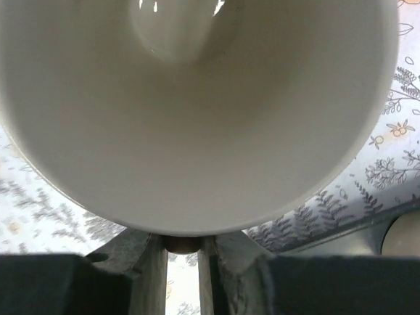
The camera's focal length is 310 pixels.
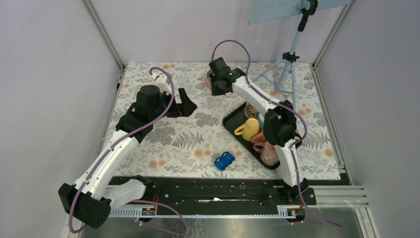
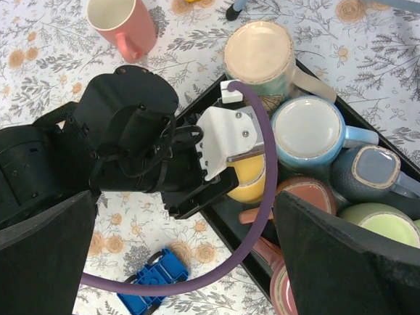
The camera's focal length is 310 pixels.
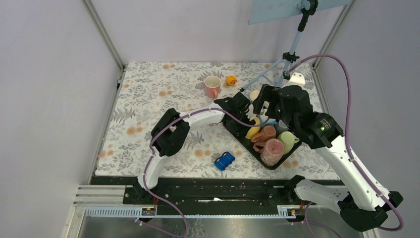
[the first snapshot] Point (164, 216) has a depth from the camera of 0.095 m.
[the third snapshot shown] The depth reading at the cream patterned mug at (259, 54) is 0.337 m.
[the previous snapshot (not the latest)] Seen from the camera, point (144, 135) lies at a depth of 0.247 m.
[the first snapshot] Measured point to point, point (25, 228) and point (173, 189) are 0.265 m apart.
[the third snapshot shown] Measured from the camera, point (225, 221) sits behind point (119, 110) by 0.236 m.
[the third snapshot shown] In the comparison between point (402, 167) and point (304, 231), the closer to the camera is point (304, 231).
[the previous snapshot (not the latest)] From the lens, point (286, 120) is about 0.368 m away.
